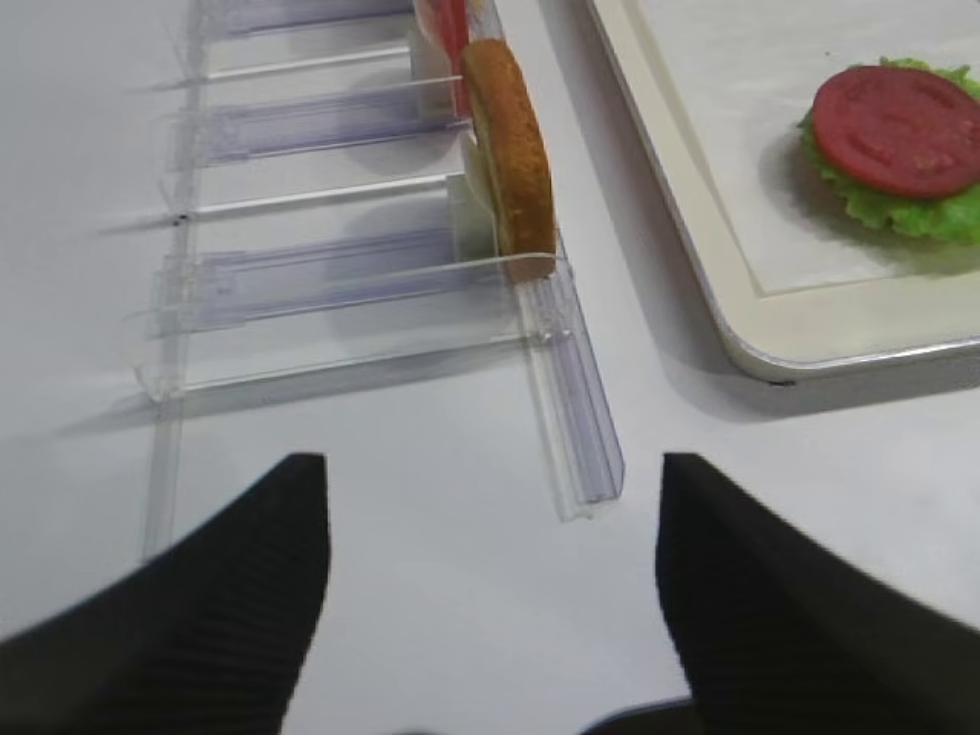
Pick whichever of the tray seen at (807,333) and the tomato slice seen at (899,129) is closer to the fingertips.
Answer:
the tray
In image terms, is the lettuce leaf left of the end effector? Answer yes or no.
Answer:
no
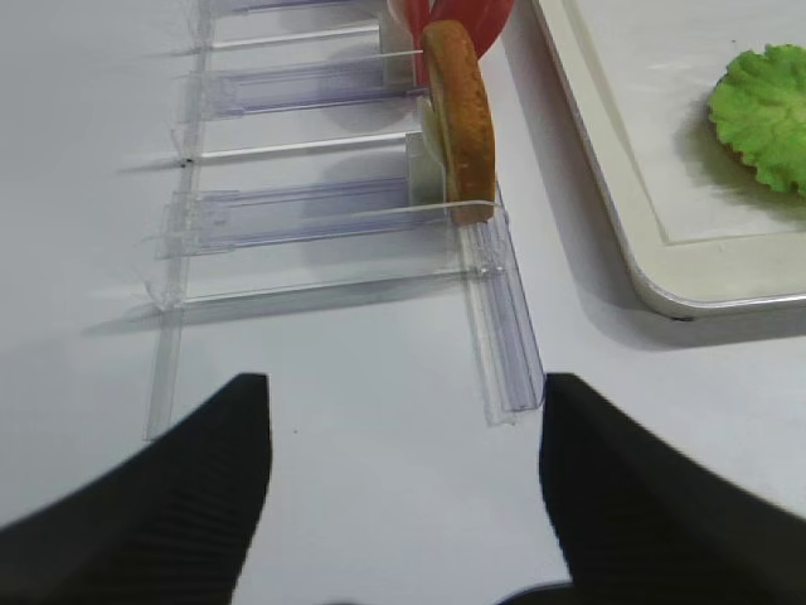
In image terms, is the tray seen at (734,264) left of the end effector? Answer yes or no.
Answer:
no
